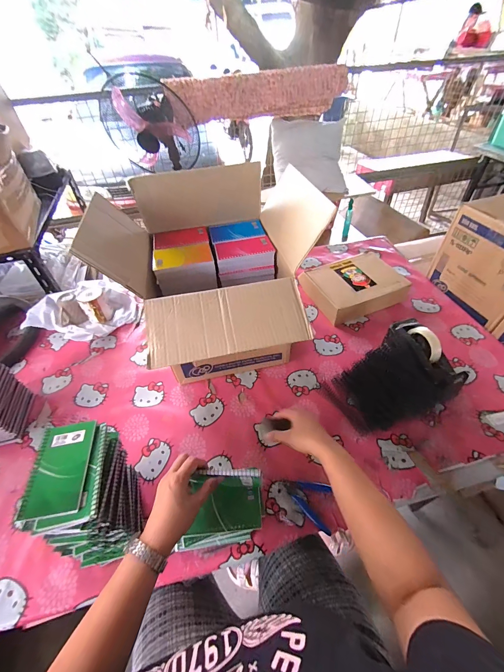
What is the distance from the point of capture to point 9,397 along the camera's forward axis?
0.661m

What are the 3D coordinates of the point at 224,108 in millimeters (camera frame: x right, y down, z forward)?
(-140, -1166, 1444)

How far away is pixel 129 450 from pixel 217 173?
2.137ft

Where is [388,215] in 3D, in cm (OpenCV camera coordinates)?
(85.0, -75.3, 175.3)

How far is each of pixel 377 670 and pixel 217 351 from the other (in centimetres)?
39.1

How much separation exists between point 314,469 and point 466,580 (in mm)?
970

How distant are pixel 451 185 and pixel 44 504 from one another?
9.597 feet

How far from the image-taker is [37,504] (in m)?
0.393

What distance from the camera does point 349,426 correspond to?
65.4cm

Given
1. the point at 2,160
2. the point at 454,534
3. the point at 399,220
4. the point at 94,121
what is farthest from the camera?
the point at 399,220

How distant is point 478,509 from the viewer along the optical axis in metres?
1.032

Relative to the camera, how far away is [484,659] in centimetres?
22.5

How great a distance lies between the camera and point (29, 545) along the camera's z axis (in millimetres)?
520

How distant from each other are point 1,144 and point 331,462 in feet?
4.170

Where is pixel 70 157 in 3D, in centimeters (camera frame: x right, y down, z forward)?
(-95.9, -94.4, 148.7)

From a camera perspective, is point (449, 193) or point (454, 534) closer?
point (454, 534)

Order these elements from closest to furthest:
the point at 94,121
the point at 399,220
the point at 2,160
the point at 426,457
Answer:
the point at 426,457 → the point at 2,160 → the point at 94,121 → the point at 399,220

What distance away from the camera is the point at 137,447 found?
0.640 meters

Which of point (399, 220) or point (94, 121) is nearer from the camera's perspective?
point (94, 121)

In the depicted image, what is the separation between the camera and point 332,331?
2.770 ft

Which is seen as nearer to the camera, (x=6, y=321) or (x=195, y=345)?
(x=195, y=345)

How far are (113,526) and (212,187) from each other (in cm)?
68.5

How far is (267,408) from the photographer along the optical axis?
0.694m
